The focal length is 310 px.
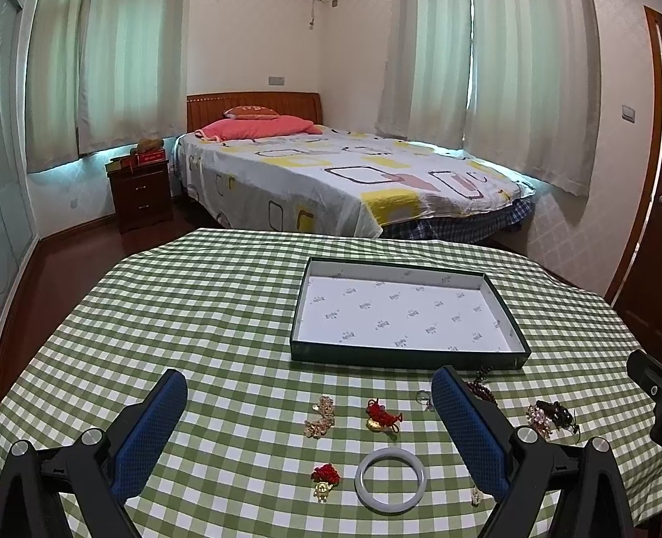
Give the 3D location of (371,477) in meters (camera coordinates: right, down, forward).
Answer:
(0.042, 0.195, 0.236)

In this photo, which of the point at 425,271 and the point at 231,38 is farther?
the point at 231,38

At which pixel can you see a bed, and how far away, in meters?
[346, 179], 0.895 meters

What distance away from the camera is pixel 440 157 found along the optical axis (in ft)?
5.523

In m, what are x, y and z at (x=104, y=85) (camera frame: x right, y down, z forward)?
(-1.624, -1.405, 1.454)

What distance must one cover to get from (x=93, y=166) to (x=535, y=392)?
2717mm

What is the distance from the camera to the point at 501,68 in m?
1.341

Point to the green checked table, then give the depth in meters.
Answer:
(207, 313), 0.425 meters

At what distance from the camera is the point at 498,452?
0.063m

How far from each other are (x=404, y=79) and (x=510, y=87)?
82.5 cm

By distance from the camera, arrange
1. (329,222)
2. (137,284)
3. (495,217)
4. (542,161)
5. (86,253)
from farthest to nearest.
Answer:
1. (86,253)
2. (542,161)
3. (495,217)
4. (329,222)
5. (137,284)

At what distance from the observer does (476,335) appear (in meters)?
0.421

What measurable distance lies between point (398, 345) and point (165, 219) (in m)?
2.156

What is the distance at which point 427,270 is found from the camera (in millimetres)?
523

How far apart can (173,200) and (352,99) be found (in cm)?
181.4

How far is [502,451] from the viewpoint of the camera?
2.46 inches

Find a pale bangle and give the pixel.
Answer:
(391, 481)

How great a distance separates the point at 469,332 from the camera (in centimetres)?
42.7

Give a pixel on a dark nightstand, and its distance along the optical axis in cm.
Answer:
(140, 194), 181.1 cm

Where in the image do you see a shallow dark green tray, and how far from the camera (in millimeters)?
(405, 355), 346 millimeters

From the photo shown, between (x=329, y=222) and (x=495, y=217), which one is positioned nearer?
(x=329, y=222)

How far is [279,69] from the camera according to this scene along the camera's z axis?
2.431 meters
